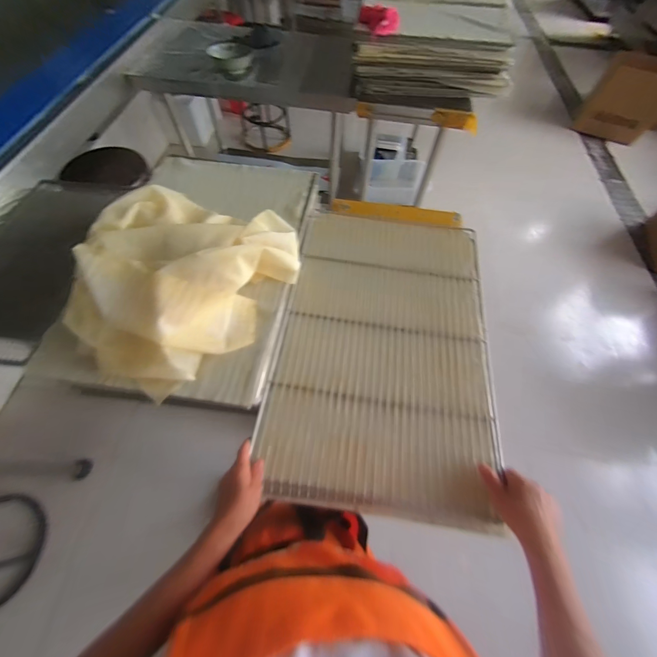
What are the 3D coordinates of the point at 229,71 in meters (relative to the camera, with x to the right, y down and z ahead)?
(-0.430, -1.122, 1.218)

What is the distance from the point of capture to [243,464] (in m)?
0.395

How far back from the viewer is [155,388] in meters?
0.432

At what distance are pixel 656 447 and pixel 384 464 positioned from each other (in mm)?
1330

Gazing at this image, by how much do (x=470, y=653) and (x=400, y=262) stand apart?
549 mm

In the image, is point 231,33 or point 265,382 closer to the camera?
point 265,382

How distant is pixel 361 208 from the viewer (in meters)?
0.813

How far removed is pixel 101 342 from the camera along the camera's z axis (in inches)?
17.35

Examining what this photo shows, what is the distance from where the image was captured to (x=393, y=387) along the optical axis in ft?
1.548

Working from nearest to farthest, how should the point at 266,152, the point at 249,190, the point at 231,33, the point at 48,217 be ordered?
the point at 249,190 < the point at 48,217 < the point at 231,33 < the point at 266,152

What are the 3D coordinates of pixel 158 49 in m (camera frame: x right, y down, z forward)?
(-0.915, -1.496, 1.498)

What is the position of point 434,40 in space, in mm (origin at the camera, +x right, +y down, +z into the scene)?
(372, -1008, 976)

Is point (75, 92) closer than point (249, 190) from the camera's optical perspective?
No

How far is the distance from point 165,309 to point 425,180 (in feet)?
4.492

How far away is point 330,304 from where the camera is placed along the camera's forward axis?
0.544 metres

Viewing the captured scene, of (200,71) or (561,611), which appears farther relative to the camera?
(200,71)

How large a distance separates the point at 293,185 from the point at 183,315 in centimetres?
42.7

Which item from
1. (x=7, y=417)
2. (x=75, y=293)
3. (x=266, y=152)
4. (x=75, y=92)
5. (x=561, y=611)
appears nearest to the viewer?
(x=561, y=611)

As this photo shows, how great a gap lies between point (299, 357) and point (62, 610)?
1.278 metres

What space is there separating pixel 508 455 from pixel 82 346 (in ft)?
6.510

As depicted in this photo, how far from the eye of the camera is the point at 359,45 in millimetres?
1021

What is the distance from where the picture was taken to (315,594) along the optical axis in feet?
0.637

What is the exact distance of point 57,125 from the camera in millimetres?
1004
